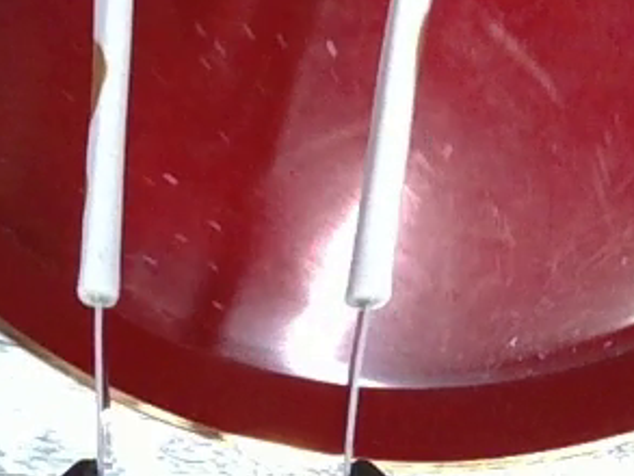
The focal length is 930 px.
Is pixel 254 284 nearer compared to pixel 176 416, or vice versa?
pixel 176 416

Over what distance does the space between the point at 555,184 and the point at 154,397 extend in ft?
0.338

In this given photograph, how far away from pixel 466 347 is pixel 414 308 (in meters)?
0.016

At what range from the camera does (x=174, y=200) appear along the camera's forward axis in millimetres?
210

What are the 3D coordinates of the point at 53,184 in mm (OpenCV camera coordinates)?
(-59, -12, 205)

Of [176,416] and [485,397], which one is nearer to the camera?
[176,416]

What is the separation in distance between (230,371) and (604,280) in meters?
0.091

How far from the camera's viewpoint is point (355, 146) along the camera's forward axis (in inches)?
8.38

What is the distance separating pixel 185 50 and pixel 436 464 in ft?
0.348

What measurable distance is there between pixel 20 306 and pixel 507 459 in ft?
0.369

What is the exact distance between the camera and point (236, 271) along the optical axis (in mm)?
215

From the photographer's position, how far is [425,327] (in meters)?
0.224

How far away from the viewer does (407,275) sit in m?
0.220

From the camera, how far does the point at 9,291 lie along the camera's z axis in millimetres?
193

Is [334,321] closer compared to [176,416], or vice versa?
[176,416]

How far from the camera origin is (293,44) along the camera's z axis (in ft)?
0.678

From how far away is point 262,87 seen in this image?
0.208 m

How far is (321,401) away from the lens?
0.215 meters

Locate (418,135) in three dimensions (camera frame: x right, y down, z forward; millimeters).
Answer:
(22, -22, 214)

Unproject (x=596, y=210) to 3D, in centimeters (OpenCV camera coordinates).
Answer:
(6.4, -0.6, 22.3)

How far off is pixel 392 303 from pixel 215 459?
59mm
